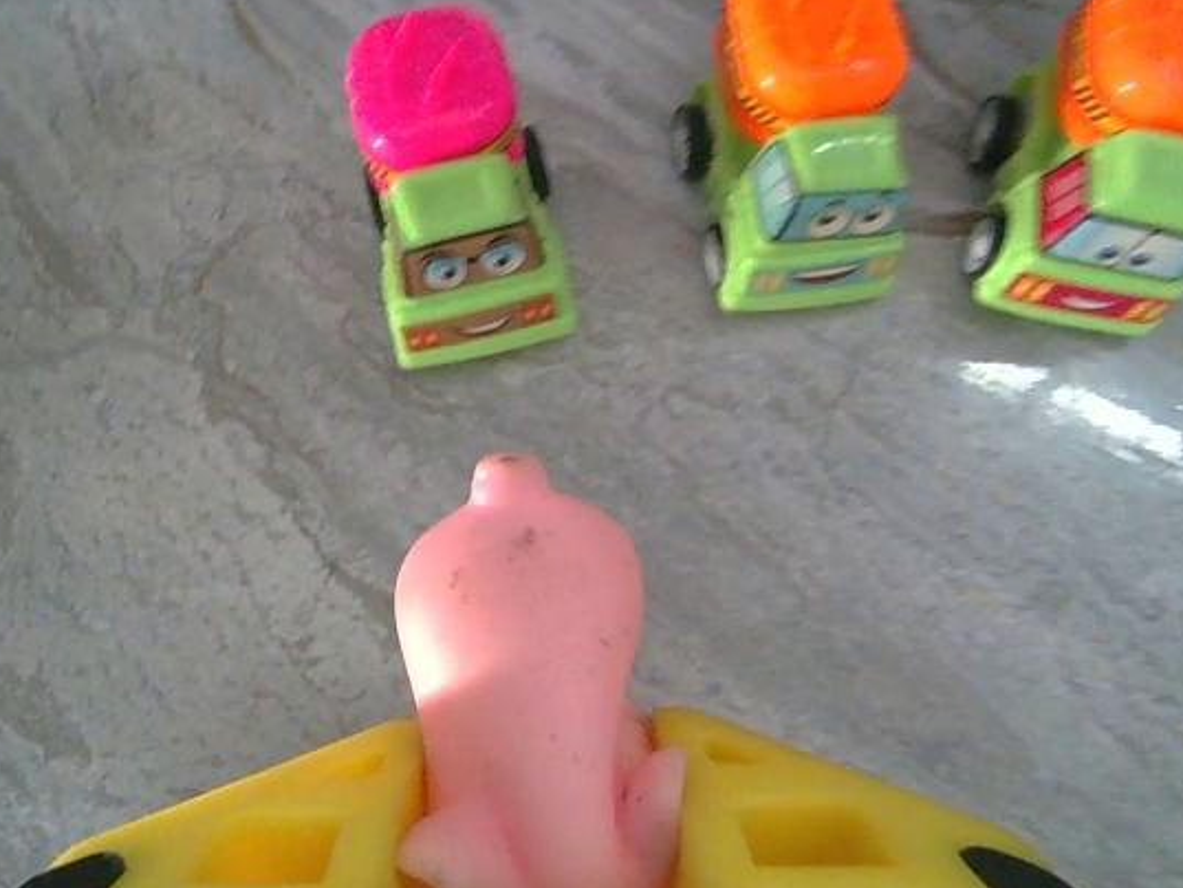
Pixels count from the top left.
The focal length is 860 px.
**Question:** Could you tell me whether the pink toy at (428, 80) would fit into a gap 5 cm wide?
Options: No | Yes
**Answer:** Yes

**Question:** Which of the pink pig at (545, 836) and the orange-topped truck at (1104, 148) is the camera farther from?
Options: the pink pig | the orange-topped truck
**Answer:** the orange-topped truck

